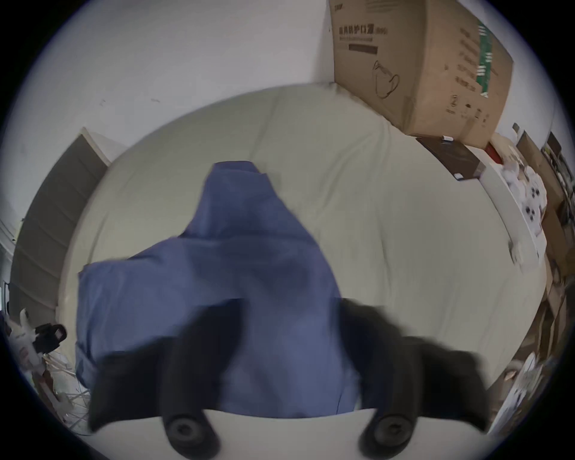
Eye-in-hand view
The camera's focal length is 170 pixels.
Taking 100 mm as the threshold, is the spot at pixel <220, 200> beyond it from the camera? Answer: Yes.
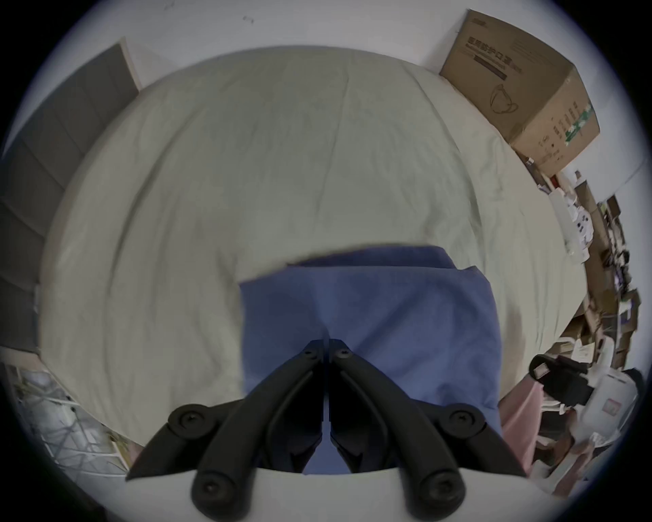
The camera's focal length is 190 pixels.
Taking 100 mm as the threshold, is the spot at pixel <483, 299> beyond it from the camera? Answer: Yes.
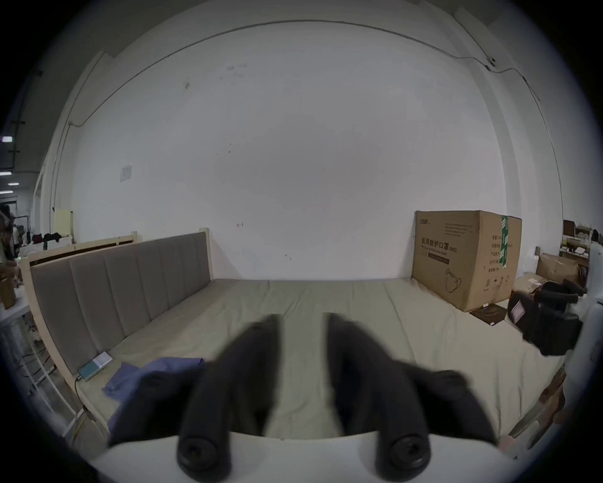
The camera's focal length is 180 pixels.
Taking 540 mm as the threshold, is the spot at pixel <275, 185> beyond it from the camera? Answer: Yes.
